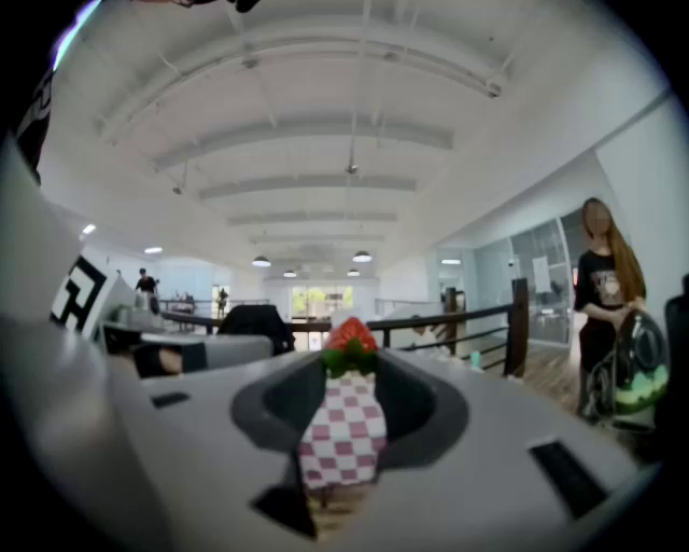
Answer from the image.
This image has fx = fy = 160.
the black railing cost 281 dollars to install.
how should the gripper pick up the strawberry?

gently, without squeezing hard

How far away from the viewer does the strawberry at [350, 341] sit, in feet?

0.3 feet

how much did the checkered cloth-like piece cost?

i can't tell its cost from a photo.

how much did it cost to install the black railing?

it cost 281 dollars to install.

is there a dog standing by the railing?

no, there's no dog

